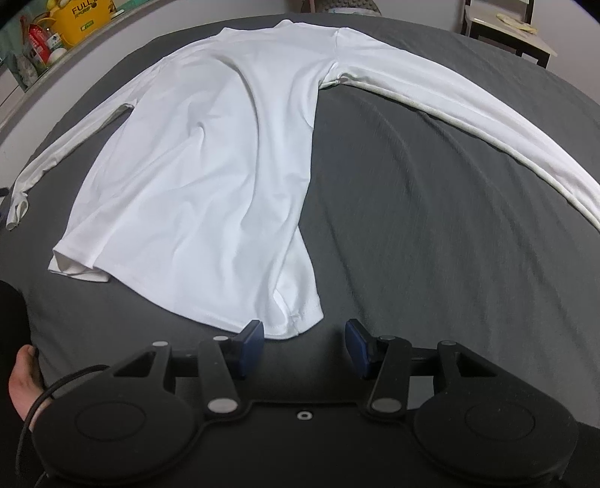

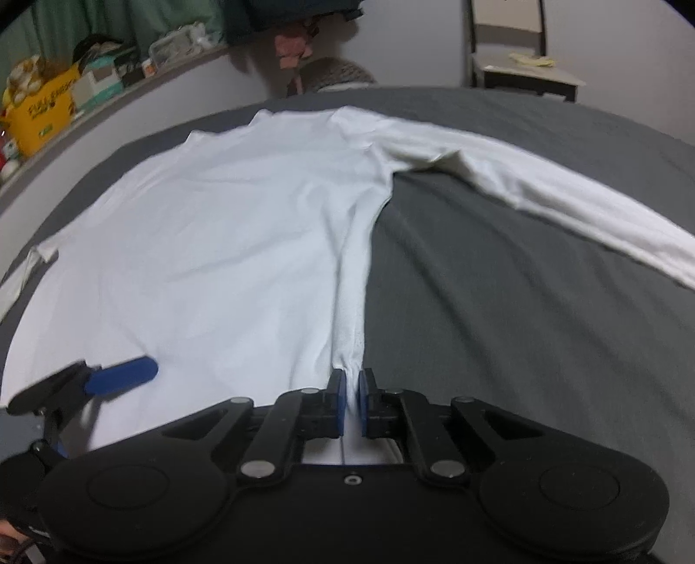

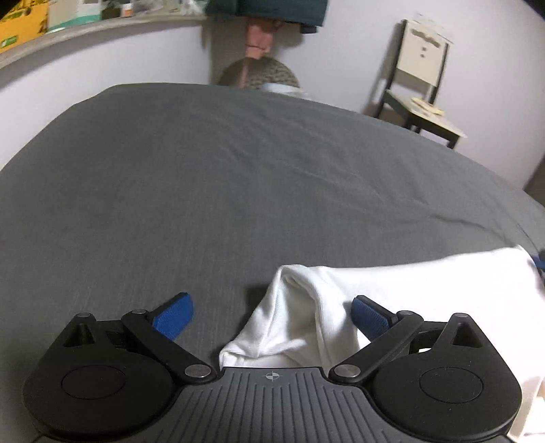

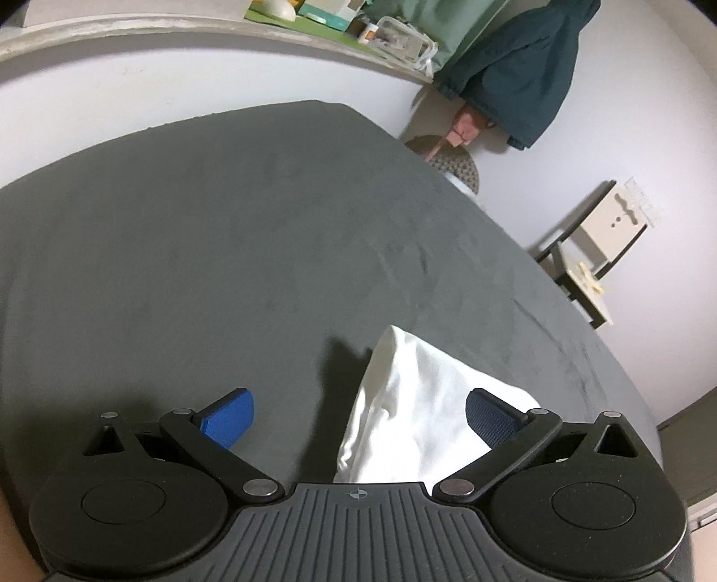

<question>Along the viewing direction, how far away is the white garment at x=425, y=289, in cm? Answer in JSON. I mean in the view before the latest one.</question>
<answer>{"estimate_cm": 18.8}</answer>
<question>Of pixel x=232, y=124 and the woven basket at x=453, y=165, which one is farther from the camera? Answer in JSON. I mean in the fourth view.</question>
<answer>{"estimate": "woven basket at x=453, y=165"}</answer>
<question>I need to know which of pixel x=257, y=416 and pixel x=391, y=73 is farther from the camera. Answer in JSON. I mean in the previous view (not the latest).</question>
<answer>{"estimate": "pixel x=391, y=73"}</answer>
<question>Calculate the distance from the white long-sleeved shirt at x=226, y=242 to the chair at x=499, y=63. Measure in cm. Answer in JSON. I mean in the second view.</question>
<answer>{"estimate_cm": 122.3}</answer>
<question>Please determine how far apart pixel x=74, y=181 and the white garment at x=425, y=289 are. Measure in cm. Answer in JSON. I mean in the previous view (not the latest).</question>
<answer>{"estimate_cm": 34.5}</answer>
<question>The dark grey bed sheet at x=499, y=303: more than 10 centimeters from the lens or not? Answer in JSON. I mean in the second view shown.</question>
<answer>{"estimate": true}</answer>
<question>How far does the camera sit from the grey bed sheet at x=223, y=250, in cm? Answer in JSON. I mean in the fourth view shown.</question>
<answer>{"estimate_cm": 26.1}</answer>
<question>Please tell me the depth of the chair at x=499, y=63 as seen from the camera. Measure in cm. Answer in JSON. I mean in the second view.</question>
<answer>{"estimate_cm": 87.2}</answer>
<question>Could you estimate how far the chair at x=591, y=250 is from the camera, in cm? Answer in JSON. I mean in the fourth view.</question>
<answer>{"estimate_cm": 153.8}</answer>
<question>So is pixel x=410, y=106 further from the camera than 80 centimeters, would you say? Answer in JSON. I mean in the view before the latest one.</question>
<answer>{"estimate": true}</answer>
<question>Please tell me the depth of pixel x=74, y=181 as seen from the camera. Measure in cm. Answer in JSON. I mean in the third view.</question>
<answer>{"estimate_cm": 19.2}</answer>
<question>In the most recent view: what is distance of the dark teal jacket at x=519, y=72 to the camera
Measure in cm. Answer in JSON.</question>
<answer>{"estimate_cm": 98.8}</answer>
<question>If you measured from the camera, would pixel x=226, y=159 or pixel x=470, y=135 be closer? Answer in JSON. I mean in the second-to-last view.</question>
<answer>{"estimate": "pixel x=226, y=159"}</answer>
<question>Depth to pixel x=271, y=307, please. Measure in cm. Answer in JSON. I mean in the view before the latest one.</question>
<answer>{"estimate_cm": 13.3}</answer>
